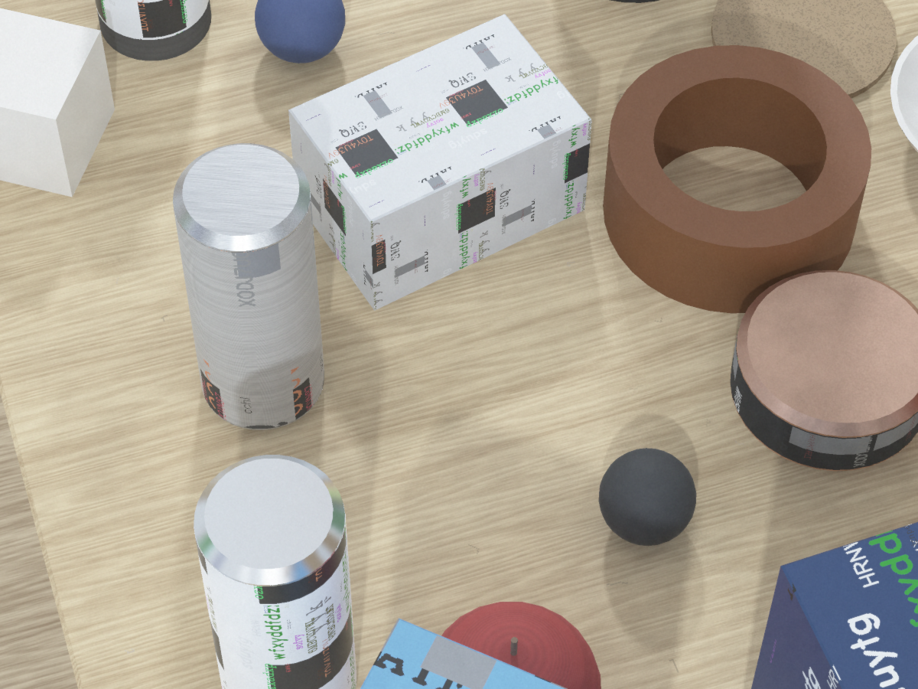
If I'm looking through this camera, how far away is the box near (441,159)? Measure in m. Roughly is fine. Answer in a sentence.
The depth is 0.99 m.

is the surface at (515,170) further away than 0.46 m from cam
Yes or no?
yes

Quick one: depth of the can near (828,370)? Measure in m. Roughly is fine. Tell me briefly.
Around 0.97 m.

How far is the surface at (555,101) located from the can near (828,370)? Measure in m. Roughly is fine. Tell me briefly.
Best guess: 0.17 m.

